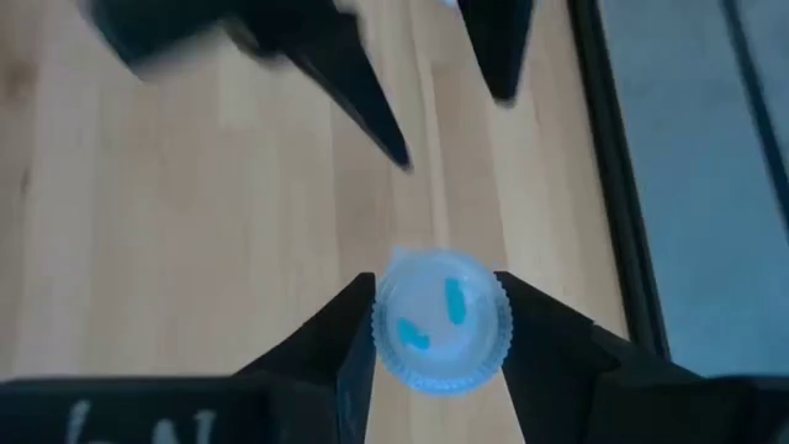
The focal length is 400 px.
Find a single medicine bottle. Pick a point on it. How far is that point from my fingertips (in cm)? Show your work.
Where the fingertips would meet: pixel (432, 287), depth ~ 10.9 cm
Single medicine bottle: pixel (440, 322), depth ~ 8.3 cm
Forward = object depth - fingertip depth = 8.3 - 10.9 = -2.6 cm
Right of the fingertips ~ -0.1 cm
Down from the fingertips ~ 0.3 cm
Straight-line distance = sqrt(forward**2 + right**2 + down**2) = sqrt((-2.6)**2 + (-0.1)**2 + 0.3**2) = 2.6 cm
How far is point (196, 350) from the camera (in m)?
0.297
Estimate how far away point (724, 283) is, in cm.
127.0
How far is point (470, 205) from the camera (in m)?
0.344
